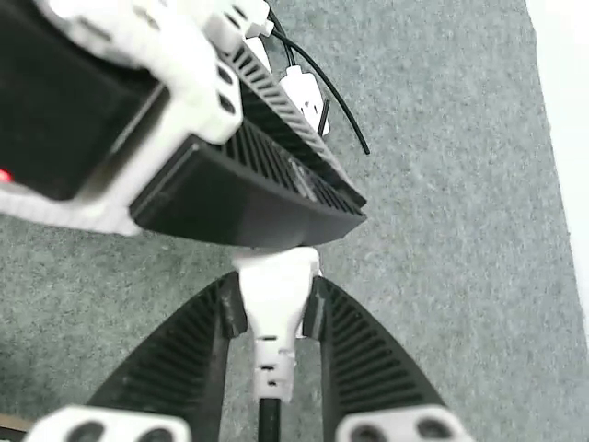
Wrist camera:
**Question:** Compare the spot at pixel <306, 323> with the spot at pixel <533, 78>: which one is closer to the camera?
**Answer:** spot at pixel <306, 323>

**Question:** Can you tell how far the spot at pixel <88, 329> is from the camera? (in m) No need to be exact. Digits only.
**Answer:** 0.27

**Question:** distance from camera to the spot at pixel <551, 174>? (in m) No need to be exact. Digits only.
**Answer:** 0.47

**Question:** Depth to the spot at pixel <67, 264>, please. (in m) No need to be exact. Digits only.
**Answer:** 0.27

